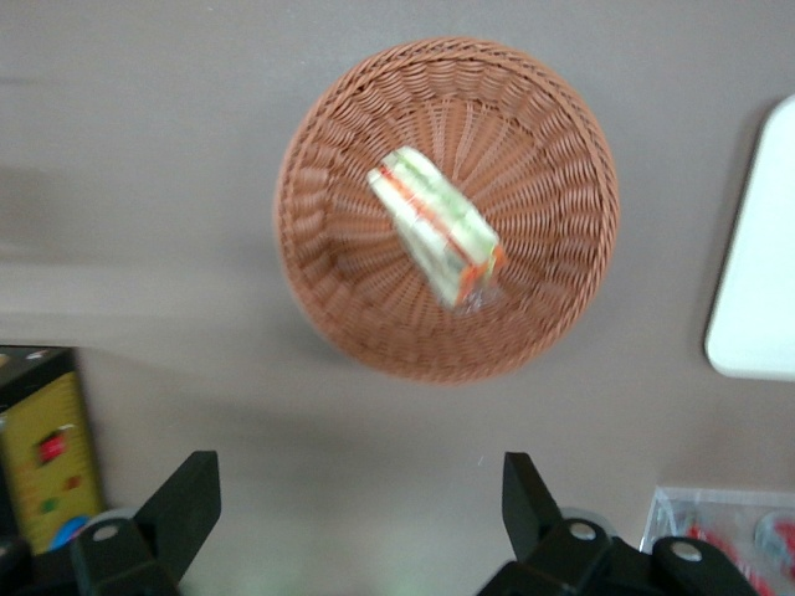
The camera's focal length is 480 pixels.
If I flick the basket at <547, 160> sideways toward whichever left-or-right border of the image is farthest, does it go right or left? Left.
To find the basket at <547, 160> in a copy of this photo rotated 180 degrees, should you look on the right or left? Left.
